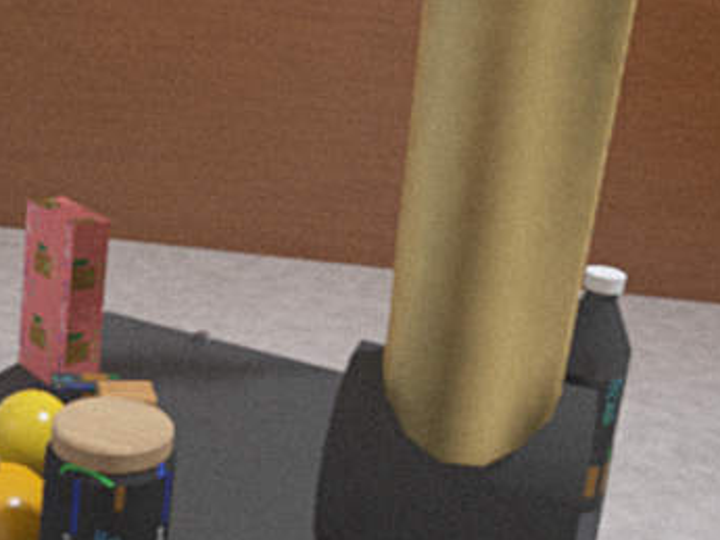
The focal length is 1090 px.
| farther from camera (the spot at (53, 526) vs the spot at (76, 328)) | spot at (76, 328) |
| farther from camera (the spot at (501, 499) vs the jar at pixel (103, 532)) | jar at pixel (103, 532) |
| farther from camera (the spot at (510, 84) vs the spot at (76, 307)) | spot at (76, 307) |
